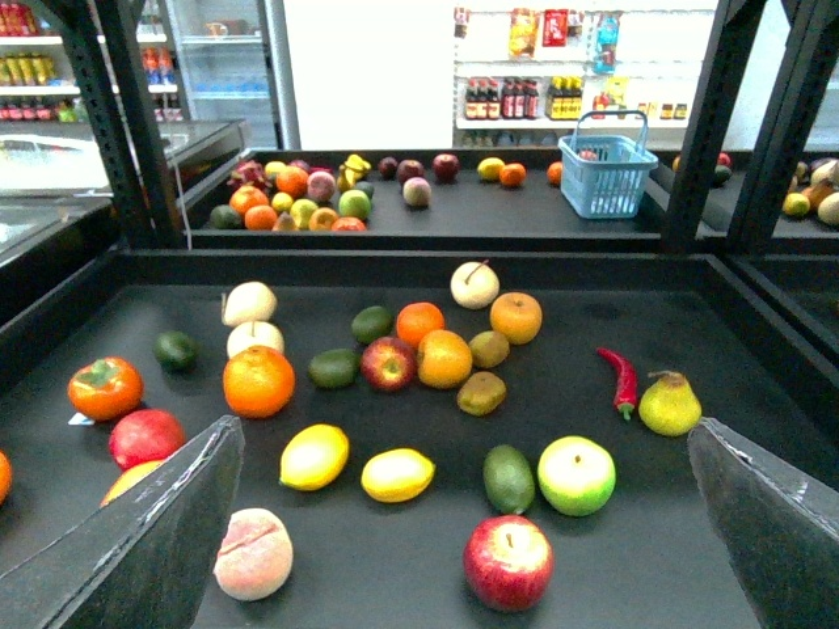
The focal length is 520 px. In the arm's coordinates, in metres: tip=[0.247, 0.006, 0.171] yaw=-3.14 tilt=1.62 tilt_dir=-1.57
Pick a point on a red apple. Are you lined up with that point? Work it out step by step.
Red apple: at (507, 561)
Spot straight below the gripper: below the image
Gap right in the image ≈ 0.059 m
Gap up in the image ≈ 0.238 m
Image right, in the arm's axes = (cos(yaw), sin(yaw)) = (cos(-3.14), sin(-3.14)) = (-1.000, -0.002)
Image up, in the arm's axes = (-sin(yaw), cos(yaw)) = (0.002, -1.000)
Move = gap right × image right + gap up × image up = 0.059 × (-1.000, -0.002) + 0.238 × (0.002, -1.000) = (-0.059, -0.238) m
Goal = tip + move = (0.247, 0.006) + (-0.059, -0.238) = (0.188, -0.232) m
Length of the move = √((-0.059)² + (-0.238)²) = 0.245 m
Lined up (within 0.02 m)? 0.245 ≥ 0.02, so no
